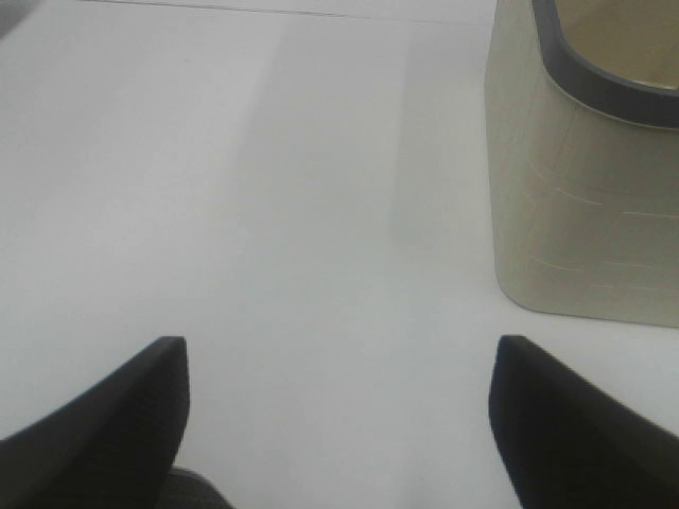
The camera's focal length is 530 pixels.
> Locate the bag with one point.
I don't see any bag in this image.
